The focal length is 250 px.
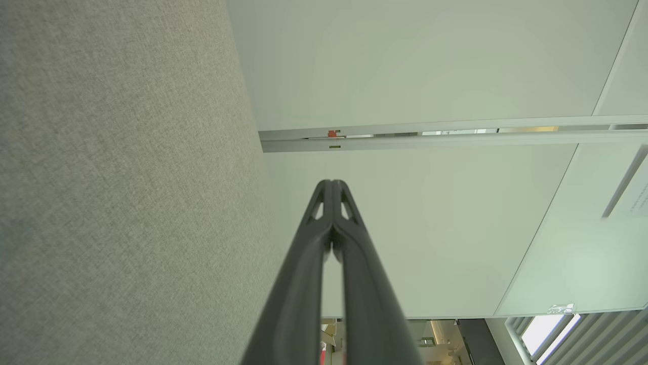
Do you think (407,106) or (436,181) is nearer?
(407,106)

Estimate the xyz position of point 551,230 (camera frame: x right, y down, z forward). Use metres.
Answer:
(0.862, 0.228, 0.927)

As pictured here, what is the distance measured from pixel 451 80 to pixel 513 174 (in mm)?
402

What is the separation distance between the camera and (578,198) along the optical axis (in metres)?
0.847

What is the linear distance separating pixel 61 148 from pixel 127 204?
0.169 feet

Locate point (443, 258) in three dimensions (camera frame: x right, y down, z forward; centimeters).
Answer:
(47.8, 35.6, 100.9)

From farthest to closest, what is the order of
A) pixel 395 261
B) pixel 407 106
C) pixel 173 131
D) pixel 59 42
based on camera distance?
pixel 395 261, pixel 407 106, pixel 173 131, pixel 59 42

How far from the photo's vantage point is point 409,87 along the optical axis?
26.34 inches

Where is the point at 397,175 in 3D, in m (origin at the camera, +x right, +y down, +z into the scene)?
(0.232, 0.009, 0.816)

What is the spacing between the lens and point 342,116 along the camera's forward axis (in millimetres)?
720

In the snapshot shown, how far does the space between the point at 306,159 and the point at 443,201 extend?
1.628ft

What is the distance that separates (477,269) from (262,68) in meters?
1.135

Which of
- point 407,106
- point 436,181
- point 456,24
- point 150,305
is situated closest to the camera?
point 150,305

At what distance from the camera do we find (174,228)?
0.203m

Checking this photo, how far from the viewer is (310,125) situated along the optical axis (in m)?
0.737

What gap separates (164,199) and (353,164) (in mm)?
648

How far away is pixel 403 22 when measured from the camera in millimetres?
590

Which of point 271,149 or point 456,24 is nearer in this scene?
point 456,24

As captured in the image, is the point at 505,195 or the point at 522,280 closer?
the point at 505,195

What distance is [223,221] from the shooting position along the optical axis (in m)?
0.281

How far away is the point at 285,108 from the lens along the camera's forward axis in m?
0.714

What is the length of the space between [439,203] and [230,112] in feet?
2.558

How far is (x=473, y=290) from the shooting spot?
1110 mm
